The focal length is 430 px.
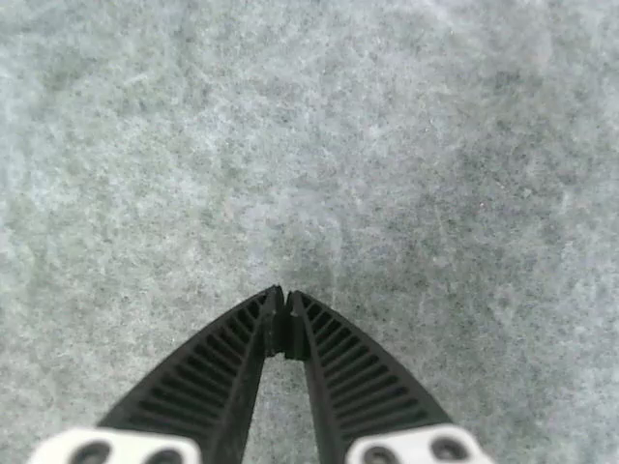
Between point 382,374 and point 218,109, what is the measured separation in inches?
3.81

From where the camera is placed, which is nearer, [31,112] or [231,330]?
[231,330]

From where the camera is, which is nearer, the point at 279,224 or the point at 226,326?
the point at 226,326

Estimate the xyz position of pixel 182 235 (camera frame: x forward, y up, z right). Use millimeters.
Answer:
(137, -1, -43)

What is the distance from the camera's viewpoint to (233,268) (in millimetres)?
137

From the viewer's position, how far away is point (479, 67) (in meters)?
0.148

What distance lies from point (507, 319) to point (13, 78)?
176 mm

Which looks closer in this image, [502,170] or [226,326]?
[226,326]

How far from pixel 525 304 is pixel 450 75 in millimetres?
79

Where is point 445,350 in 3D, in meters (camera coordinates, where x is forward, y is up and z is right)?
(0.138, -0.037, 0.040)

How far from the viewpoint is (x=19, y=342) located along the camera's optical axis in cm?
13.2

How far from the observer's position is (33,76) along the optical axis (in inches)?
5.50

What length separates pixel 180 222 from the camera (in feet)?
0.452

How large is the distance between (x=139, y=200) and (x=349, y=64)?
0.081 meters

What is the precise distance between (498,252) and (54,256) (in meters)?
0.140

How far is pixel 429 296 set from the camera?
0.458 ft

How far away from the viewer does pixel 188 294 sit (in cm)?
13.6

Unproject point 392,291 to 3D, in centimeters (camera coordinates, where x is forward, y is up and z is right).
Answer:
(13.9, -1.9, 2.3)

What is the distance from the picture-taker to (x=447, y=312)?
0.458ft

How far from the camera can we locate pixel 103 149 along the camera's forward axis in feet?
0.455
